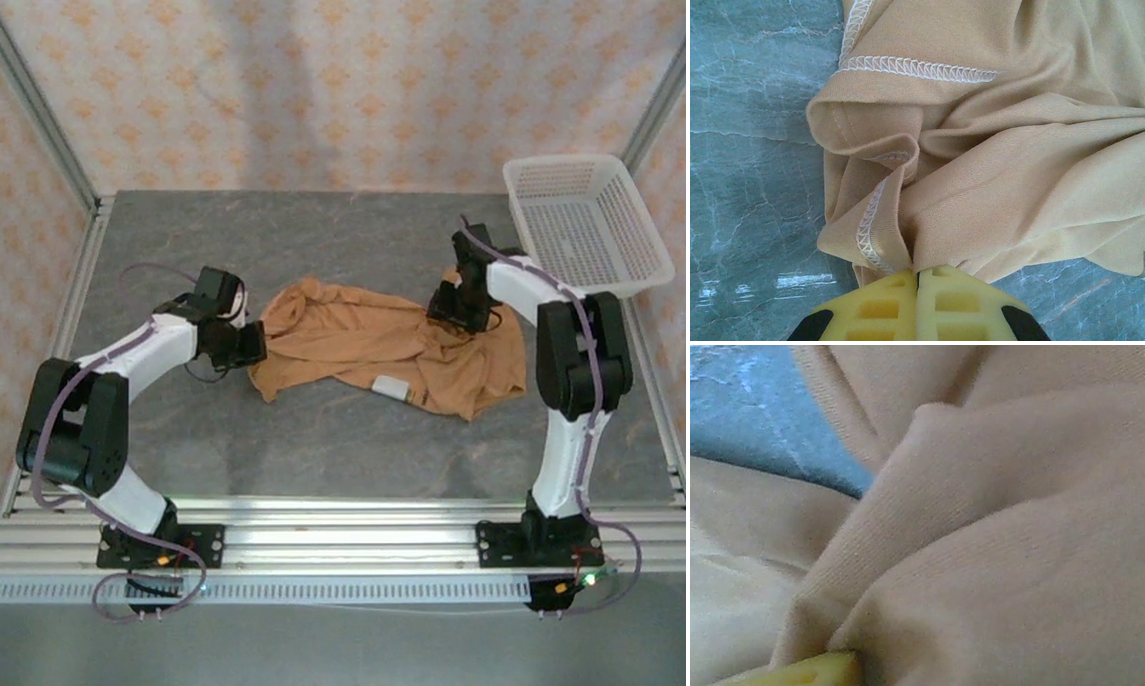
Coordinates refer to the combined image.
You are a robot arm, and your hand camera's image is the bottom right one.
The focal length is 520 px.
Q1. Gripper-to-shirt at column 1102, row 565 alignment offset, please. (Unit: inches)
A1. Aligning the claw with the shirt at column 1102, row 565 in the gripper's frame takes 0.6 inches to the right and 1.4 inches up.

